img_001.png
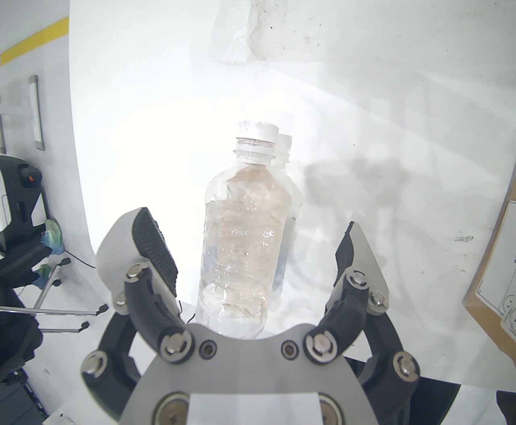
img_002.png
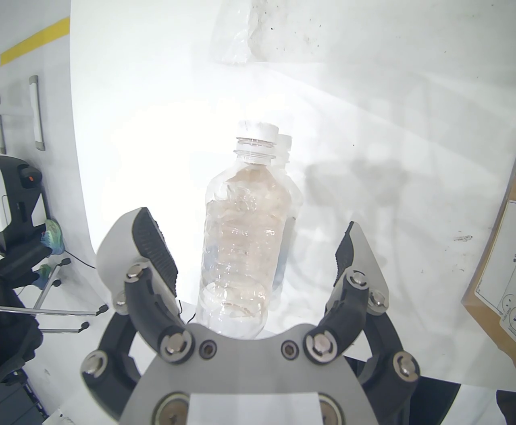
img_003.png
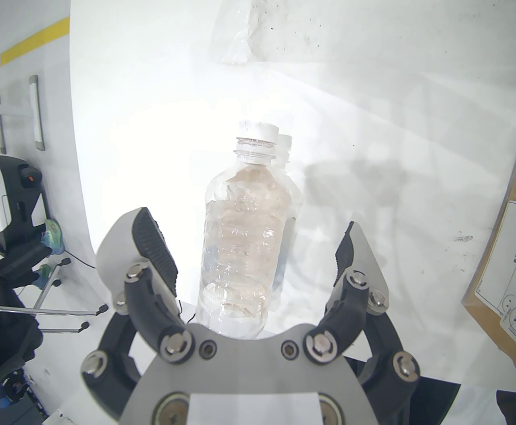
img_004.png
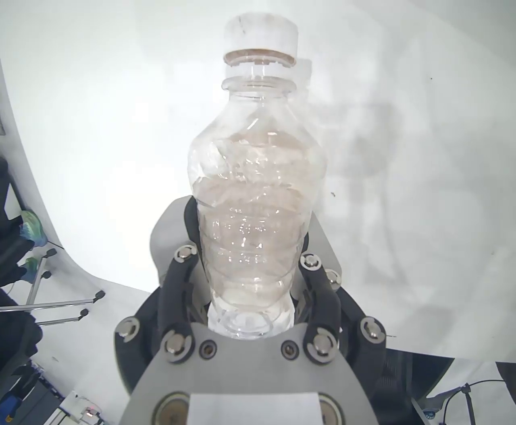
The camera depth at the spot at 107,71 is 12.5 cm.
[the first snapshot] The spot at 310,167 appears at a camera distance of 16.2 cm.
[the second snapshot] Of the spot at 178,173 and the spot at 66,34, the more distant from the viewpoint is the spot at 66,34.
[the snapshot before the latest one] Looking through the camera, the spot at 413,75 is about 12.4 cm away.
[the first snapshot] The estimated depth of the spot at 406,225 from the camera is 15.0 cm.
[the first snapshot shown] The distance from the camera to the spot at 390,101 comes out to 13.3 cm.
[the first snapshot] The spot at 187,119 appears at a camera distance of 18.5 cm.
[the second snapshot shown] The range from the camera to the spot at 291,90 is 15.2 cm.
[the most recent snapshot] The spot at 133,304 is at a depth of 129.3 cm.
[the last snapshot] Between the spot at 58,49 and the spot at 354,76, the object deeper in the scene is the spot at 58,49.
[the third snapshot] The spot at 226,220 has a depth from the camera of 13.9 cm.
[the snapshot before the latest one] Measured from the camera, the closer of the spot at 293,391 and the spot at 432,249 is the spot at 293,391.
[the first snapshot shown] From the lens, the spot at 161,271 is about 9.7 cm away.
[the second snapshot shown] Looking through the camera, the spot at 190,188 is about 20.6 cm away.
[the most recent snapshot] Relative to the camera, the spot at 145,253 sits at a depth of 19.3 cm.
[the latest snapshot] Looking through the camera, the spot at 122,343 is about 6.4 cm away.
